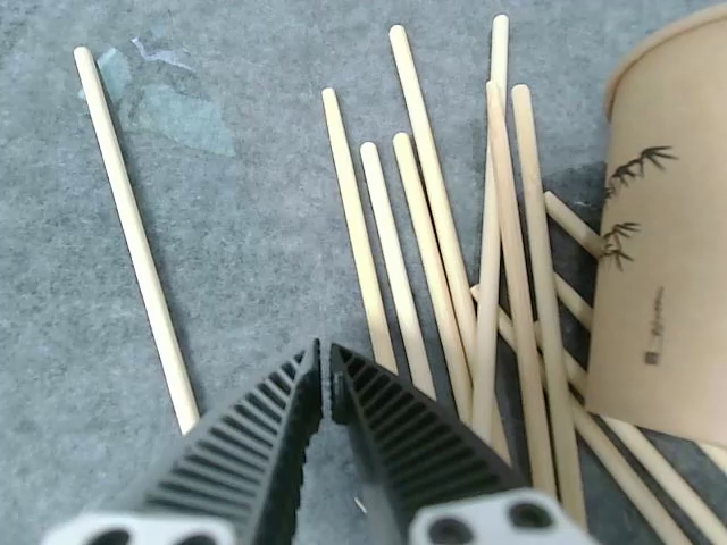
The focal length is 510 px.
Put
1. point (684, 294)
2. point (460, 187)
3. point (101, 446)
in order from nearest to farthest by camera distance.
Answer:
point (684, 294) → point (101, 446) → point (460, 187)

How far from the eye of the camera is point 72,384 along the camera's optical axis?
150 millimetres

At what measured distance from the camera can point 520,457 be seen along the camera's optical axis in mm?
145

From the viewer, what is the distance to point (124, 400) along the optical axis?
149 millimetres

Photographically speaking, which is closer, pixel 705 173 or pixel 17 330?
pixel 705 173

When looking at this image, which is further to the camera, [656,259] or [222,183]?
[222,183]

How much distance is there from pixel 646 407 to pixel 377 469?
0.199ft

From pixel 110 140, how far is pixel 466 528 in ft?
0.509

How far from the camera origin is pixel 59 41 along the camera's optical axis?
181 millimetres

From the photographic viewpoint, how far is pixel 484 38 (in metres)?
0.181

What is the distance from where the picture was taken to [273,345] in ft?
0.502

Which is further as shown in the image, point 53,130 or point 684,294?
point 53,130

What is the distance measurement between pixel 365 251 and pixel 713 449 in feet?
0.370

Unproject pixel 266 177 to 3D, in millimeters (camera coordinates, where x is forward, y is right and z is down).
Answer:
(167, -31, -31)

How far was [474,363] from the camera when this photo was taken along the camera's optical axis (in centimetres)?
14.9

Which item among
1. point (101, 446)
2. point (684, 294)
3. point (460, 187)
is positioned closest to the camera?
point (684, 294)

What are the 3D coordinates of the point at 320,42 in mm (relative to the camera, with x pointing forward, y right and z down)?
(180, -14, -81)

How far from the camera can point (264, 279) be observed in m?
0.158

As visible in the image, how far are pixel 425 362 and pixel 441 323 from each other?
0.013m

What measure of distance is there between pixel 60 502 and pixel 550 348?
0.473 feet

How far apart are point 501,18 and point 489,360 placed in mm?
119

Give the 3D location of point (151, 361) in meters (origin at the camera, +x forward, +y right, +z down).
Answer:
(0.152, -0.062, 0.026)

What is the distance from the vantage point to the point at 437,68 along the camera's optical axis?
0.178 meters
